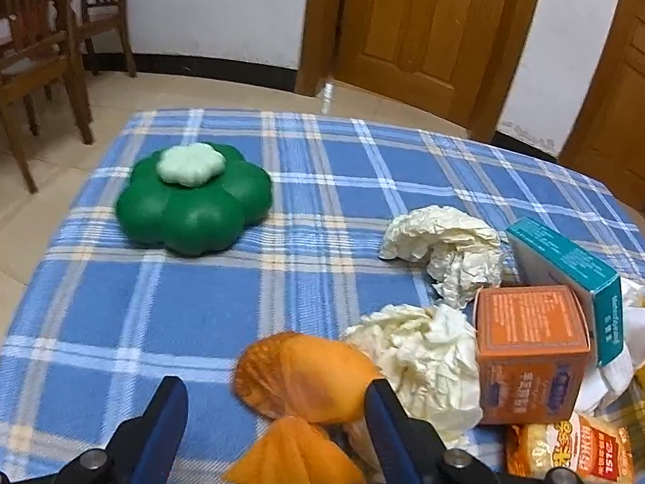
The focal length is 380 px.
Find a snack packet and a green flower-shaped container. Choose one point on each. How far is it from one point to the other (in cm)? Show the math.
Snack packet: pixel (587, 446), depth ≈ 12.3 cm
Green flower-shaped container: pixel (199, 220), depth ≈ 19.6 cm
Offset in the image plane ≈ 21.7 cm
Depth offset = 19.6 − 12.3 = 7.3 cm
Distance = √(offset in the image plane² + depth offset²) = √(21.7² + 7.3²) = 22.9 cm
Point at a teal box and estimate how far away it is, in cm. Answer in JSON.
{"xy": [546, 256], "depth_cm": 15.5}
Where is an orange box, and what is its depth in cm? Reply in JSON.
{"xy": [532, 334], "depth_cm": 12.3}
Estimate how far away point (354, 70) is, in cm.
180.8
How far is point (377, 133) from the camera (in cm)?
32.6
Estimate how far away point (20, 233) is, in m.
1.014
